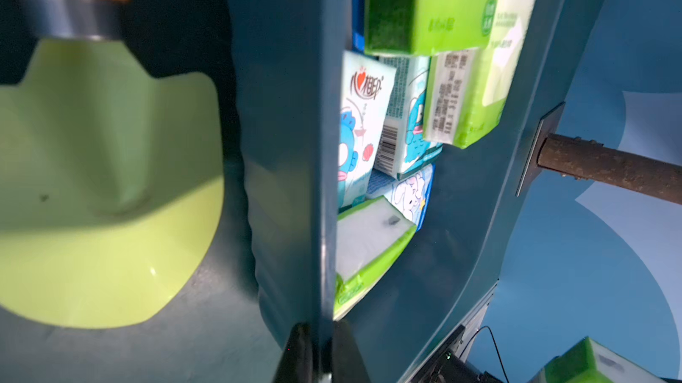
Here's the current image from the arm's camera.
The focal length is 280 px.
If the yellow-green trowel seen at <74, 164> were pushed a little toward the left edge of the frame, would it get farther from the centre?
yes

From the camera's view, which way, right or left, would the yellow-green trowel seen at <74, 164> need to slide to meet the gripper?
right

